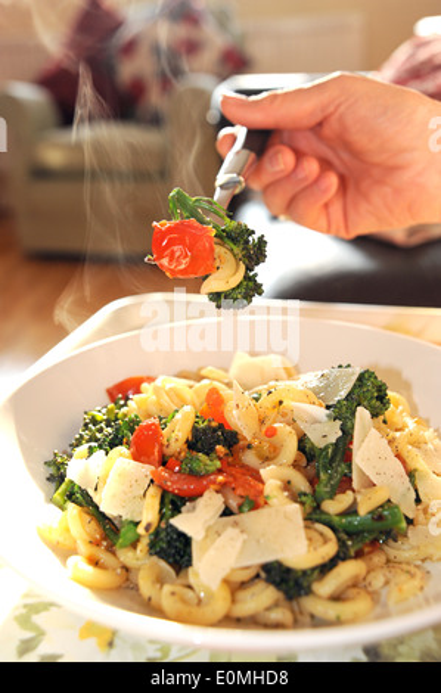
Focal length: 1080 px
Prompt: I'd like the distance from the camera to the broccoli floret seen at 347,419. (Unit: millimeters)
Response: 514 mm

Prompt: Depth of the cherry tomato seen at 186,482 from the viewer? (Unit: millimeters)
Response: 485 mm

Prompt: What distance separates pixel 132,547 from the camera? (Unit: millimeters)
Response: 485 mm

